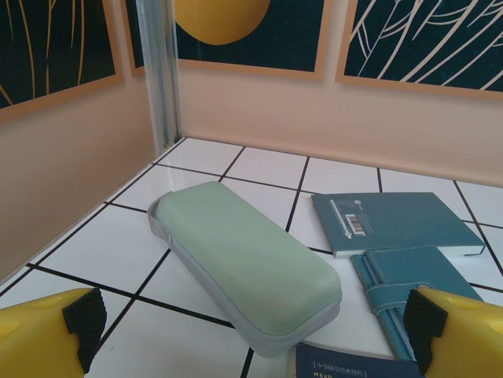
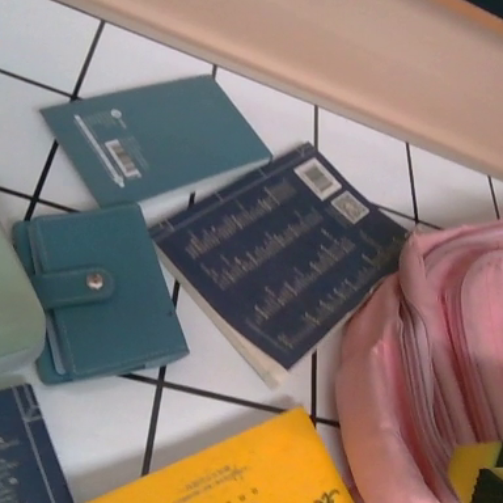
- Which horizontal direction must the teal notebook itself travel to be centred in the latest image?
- right
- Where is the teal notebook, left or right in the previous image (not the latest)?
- right
